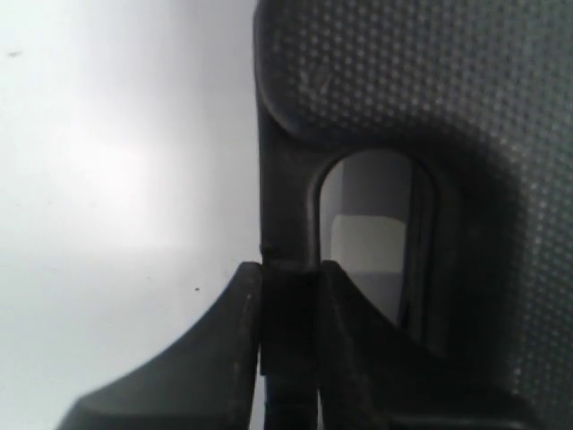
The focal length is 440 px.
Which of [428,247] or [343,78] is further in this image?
[428,247]

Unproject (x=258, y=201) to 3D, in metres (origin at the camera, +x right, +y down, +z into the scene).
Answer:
(-0.009, 0.002, 0.143)

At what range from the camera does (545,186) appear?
0.297 feet

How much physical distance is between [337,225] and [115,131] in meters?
0.076

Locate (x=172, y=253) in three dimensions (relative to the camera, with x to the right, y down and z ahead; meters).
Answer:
(-0.038, 0.020, 0.149)

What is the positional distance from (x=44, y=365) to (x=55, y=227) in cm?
5.6

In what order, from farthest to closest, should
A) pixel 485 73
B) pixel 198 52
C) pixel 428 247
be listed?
pixel 198 52, pixel 428 247, pixel 485 73

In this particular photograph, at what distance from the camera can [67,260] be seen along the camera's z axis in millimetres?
152

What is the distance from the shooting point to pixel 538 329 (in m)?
0.097

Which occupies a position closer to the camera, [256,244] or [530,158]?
[530,158]

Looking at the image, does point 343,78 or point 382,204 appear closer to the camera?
point 343,78

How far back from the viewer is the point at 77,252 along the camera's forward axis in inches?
5.95

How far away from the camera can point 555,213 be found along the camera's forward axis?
92 millimetres

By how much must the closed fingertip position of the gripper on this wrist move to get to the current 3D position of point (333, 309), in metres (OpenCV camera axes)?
(0.008, -0.009, -0.030)

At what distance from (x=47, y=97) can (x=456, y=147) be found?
11.9cm

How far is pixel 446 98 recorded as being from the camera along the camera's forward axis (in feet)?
0.286

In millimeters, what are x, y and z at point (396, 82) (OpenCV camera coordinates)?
(22, -22, 87)

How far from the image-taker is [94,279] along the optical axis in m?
0.154

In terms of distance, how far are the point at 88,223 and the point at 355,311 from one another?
10.0cm

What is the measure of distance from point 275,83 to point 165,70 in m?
0.059

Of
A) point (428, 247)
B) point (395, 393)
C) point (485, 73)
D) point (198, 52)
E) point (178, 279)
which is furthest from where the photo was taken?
point (178, 279)

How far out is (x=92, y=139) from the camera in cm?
14.0

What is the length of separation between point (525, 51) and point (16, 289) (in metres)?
0.169

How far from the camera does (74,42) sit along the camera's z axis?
0.132 metres

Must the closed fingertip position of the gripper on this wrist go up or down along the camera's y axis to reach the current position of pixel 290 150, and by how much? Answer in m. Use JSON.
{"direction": "up", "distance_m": 0.042}

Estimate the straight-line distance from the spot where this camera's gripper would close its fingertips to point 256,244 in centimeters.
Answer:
3.3

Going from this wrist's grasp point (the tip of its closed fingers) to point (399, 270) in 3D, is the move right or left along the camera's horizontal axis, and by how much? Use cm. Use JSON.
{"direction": "right", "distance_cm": 3.6}
